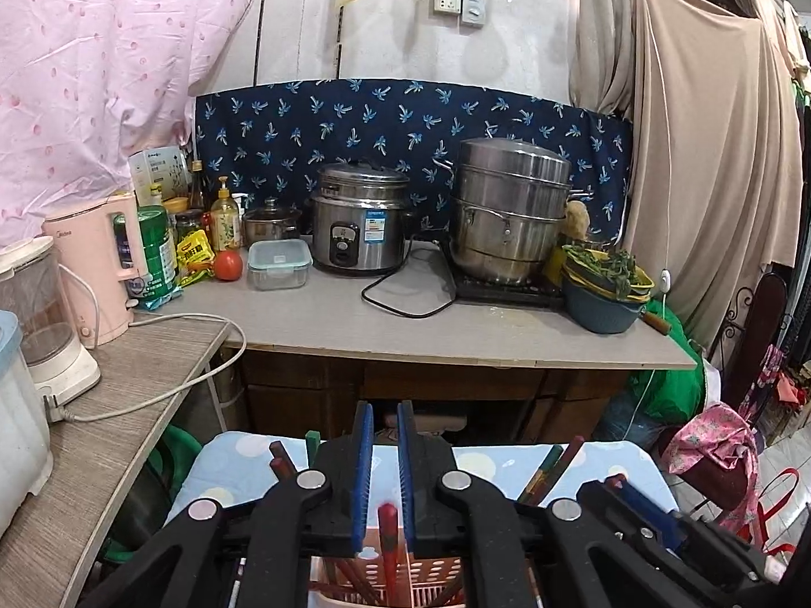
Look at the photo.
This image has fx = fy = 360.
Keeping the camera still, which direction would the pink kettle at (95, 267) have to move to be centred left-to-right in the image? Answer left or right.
right

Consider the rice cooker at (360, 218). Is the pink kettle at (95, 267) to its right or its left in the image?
left

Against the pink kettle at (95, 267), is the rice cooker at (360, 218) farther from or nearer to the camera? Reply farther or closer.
farther

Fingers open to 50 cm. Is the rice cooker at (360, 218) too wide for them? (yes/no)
No.

